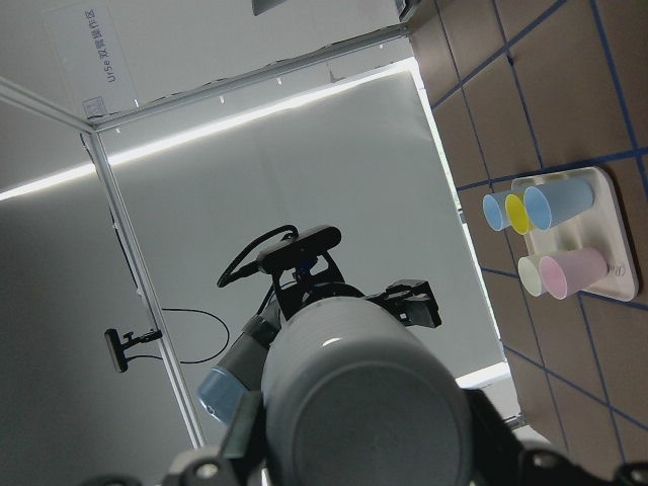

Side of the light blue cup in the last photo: right.
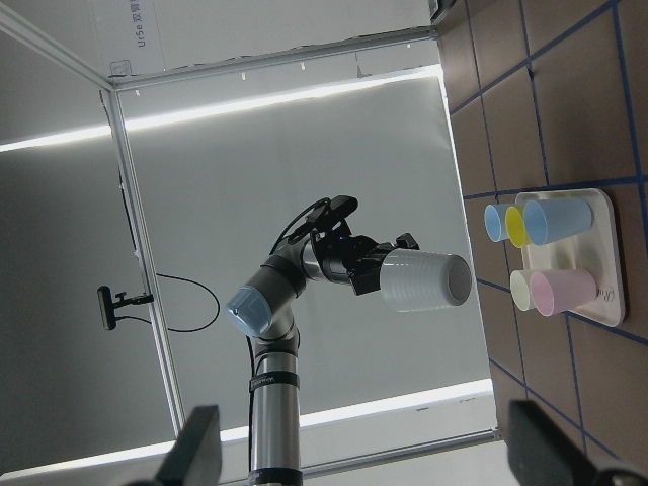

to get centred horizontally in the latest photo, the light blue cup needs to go left.
